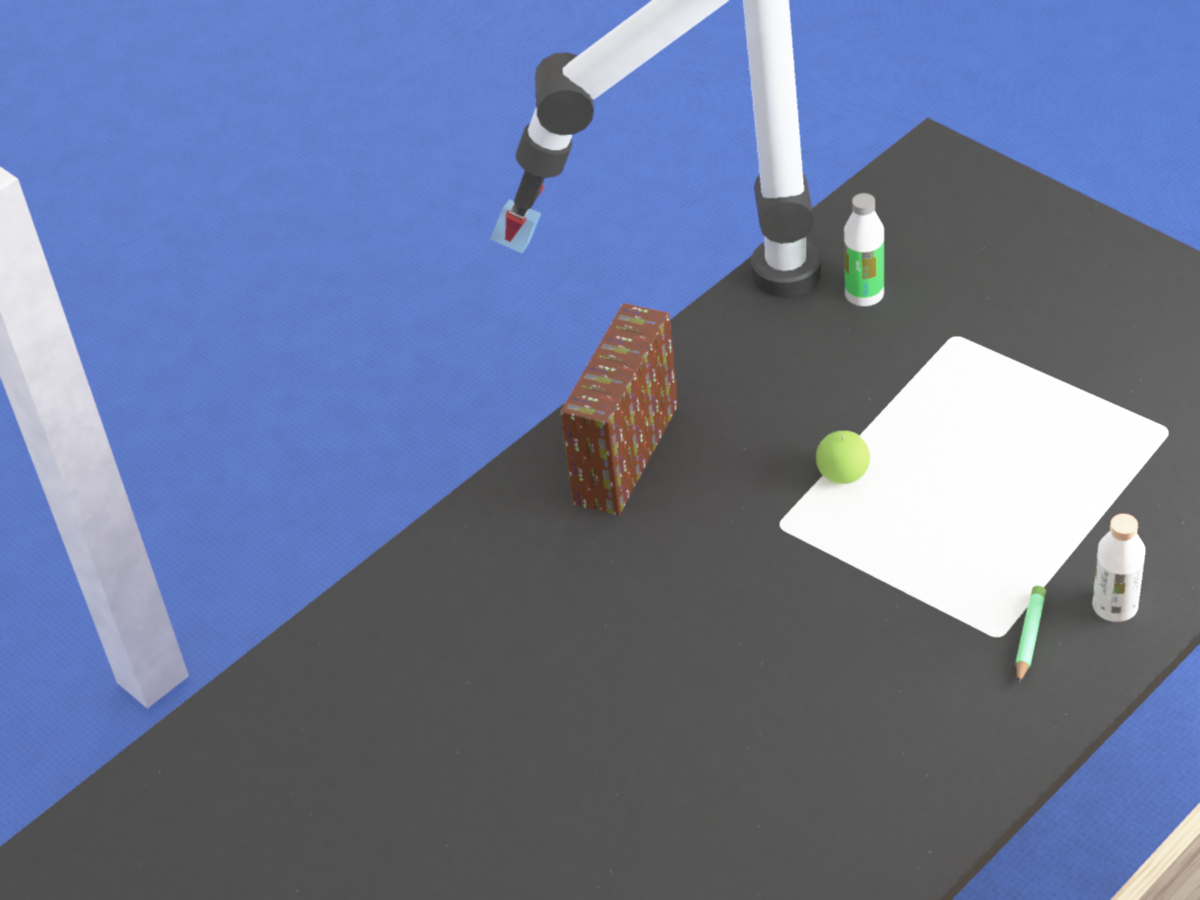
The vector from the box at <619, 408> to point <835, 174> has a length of 2.05 m.
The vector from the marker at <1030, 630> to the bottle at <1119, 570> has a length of 0.13 m.
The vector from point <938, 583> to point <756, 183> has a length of 0.65 m.
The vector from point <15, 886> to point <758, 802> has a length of 0.85 m.
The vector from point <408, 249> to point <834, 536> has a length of 2.04 m.
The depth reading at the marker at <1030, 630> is 2.76 m.
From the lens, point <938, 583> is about 2.84 m away.
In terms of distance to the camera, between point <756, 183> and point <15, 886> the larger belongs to point <756, 183>.
